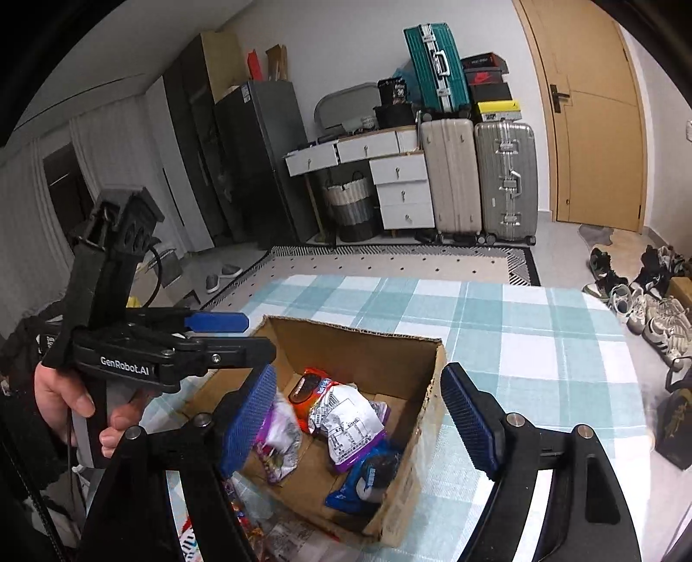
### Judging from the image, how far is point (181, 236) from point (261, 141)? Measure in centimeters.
207.7

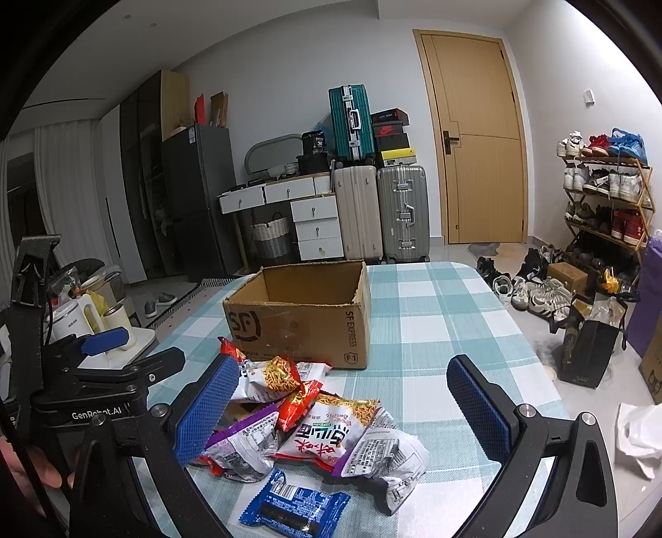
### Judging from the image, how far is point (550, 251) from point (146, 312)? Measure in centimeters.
361.5

